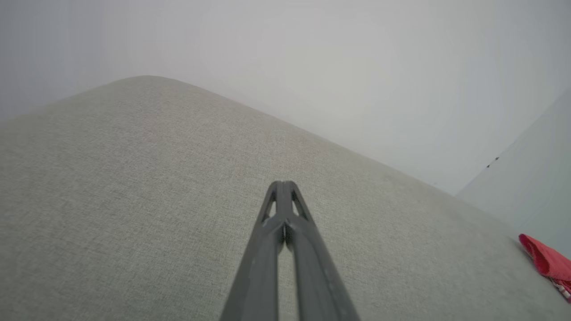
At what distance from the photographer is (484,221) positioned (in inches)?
16.61

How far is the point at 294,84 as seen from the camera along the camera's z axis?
60.5 centimetres

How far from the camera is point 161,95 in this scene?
0.393 metres

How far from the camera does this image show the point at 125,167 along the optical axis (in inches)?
8.97

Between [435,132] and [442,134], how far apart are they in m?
0.026

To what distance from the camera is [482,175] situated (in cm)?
74.9

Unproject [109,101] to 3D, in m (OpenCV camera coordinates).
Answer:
(-0.262, -0.077, 0.321)

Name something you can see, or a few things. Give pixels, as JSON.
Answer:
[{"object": "garment", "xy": [546, 263]}]

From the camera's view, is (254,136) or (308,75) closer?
(254,136)

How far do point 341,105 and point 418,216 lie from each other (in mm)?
378

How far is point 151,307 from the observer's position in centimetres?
15.4

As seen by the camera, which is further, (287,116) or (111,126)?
(287,116)

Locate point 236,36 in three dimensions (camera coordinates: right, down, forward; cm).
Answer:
(-12.1, -29.5, 54.8)

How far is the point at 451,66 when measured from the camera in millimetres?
559

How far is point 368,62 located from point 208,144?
18.48 inches

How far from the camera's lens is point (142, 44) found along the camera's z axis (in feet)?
1.849

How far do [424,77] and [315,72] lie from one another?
29.4 centimetres

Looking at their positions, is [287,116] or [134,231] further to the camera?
[287,116]
